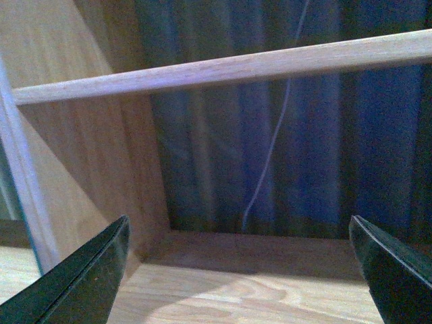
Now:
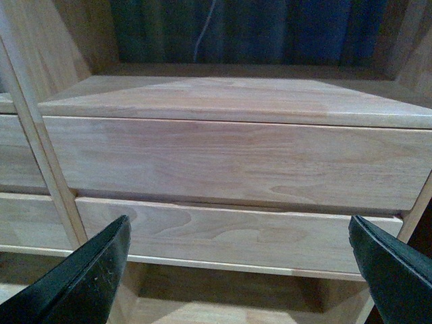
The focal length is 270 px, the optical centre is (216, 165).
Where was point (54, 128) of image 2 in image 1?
out of view
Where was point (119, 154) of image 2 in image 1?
out of view
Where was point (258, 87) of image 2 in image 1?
[316, 309]
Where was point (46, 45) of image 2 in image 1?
hidden
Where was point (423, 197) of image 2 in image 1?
out of view
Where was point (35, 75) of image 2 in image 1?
hidden
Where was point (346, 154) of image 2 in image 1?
out of view
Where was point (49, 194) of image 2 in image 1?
out of view
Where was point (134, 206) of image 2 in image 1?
out of view
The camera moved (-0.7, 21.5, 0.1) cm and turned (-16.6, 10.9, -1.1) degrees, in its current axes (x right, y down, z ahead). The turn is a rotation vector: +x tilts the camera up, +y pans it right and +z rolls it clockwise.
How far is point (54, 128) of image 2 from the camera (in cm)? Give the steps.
In image 1: out of view, so can't triangulate
Depth ≈ 39.5 cm
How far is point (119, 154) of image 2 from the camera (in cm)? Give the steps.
In image 1: out of view, so can't triangulate
Depth ≈ 40.8 cm
